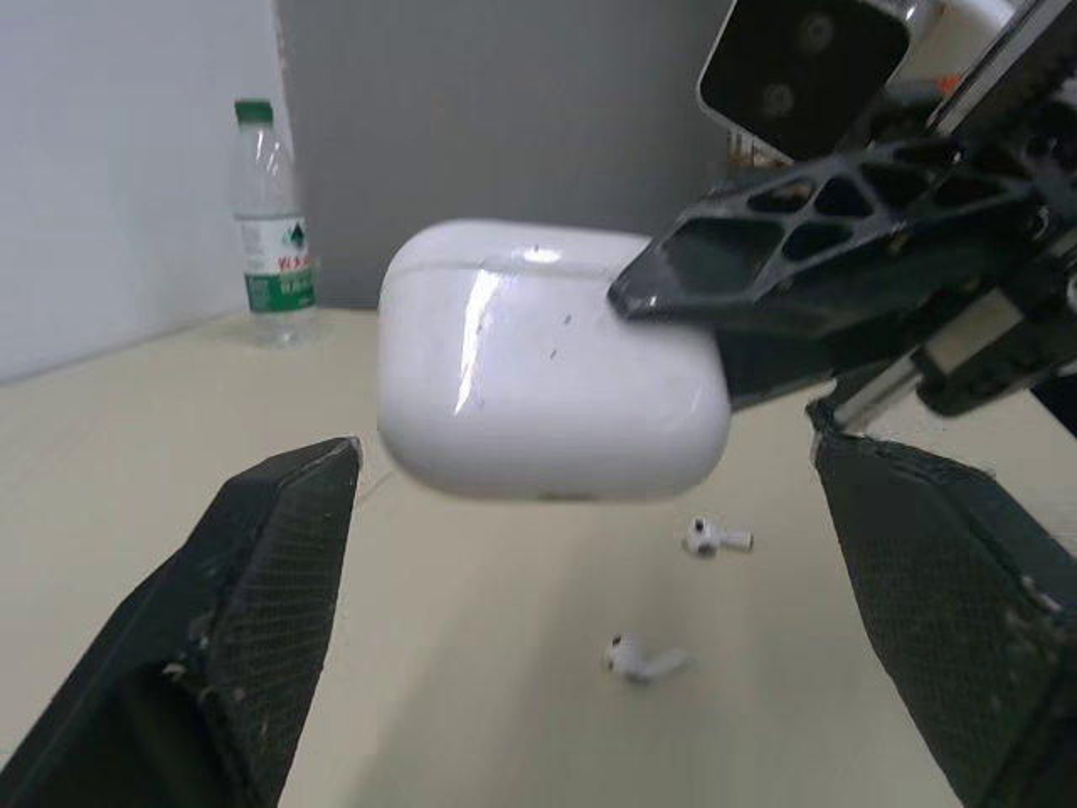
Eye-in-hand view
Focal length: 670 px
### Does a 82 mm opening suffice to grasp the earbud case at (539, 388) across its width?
yes

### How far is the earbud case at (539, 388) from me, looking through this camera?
0.092 m

